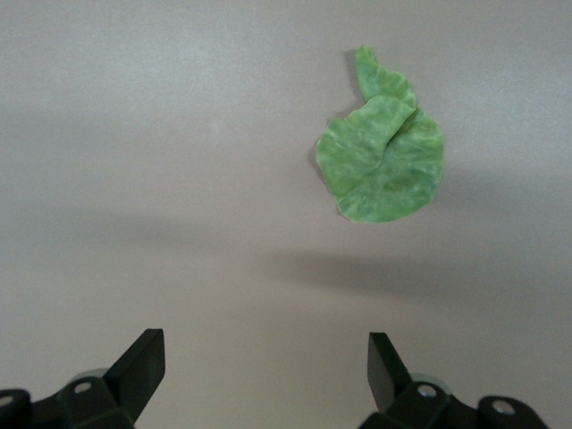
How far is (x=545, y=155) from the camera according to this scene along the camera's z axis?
0.299m

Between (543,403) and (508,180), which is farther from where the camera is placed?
(543,403)

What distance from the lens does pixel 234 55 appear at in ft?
0.955

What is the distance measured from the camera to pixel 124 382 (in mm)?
116

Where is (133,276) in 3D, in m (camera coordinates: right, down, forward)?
(-0.159, 0.060, 0.352)

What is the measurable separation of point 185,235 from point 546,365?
0.390 meters

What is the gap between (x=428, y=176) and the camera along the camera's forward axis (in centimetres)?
30.7

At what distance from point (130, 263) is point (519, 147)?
379 mm

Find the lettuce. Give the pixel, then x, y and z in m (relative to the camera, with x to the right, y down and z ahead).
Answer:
(382, 170), at (0.083, -0.043, 0.308)

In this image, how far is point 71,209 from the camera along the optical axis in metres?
0.336

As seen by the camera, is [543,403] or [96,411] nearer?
[96,411]

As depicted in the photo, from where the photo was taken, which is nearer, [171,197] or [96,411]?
[96,411]

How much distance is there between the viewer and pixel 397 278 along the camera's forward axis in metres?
0.337

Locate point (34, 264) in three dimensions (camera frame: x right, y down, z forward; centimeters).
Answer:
(-26.3, 4.8, 35.5)

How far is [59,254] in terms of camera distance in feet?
1.150

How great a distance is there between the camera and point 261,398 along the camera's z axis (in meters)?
0.384

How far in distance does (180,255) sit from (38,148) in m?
0.164

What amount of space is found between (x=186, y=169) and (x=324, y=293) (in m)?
0.179
